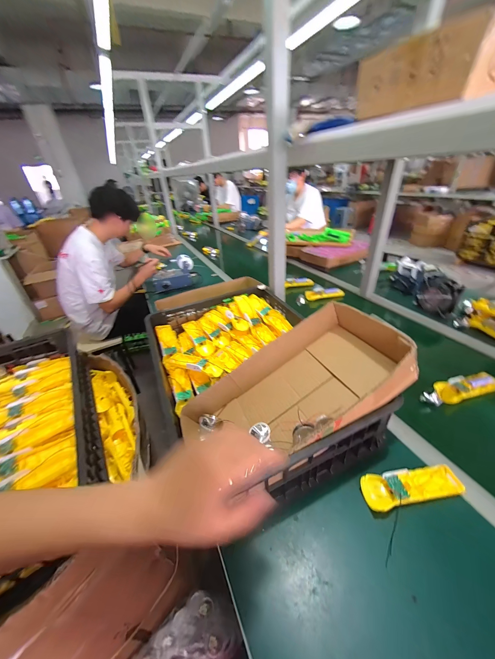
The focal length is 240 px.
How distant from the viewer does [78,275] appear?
3.857ft

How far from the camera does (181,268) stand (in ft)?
3.932

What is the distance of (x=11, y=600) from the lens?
334mm

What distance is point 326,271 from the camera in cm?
128.3

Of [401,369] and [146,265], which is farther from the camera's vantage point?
[146,265]

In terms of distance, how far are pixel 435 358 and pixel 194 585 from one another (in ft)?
3.657

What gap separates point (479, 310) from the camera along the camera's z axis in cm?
82.2

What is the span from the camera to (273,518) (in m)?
0.401

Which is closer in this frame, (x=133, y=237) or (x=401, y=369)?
(x=401, y=369)

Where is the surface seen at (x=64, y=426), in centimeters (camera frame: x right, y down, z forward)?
(-37.7, 20.1, 50.1)

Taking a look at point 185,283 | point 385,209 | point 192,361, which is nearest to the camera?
point 192,361

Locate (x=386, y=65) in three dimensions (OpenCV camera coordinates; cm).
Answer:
(22.3, -42.6, 39.6)

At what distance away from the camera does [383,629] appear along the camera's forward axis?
0.295 metres

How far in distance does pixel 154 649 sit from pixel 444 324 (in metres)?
1.240

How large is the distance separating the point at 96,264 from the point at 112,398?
783mm

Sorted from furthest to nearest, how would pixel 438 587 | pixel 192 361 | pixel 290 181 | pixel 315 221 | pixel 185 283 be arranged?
pixel 315 221, pixel 290 181, pixel 185 283, pixel 192 361, pixel 438 587

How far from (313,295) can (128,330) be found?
1.090 metres

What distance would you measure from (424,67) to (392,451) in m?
0.639

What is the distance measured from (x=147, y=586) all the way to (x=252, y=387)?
49.5cm

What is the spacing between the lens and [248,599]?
1.092 ft

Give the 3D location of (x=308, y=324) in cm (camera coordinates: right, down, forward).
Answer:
(14.2, -1.1, 55.7)

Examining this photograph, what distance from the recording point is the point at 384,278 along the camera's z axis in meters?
1.099

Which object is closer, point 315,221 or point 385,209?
point 385,209
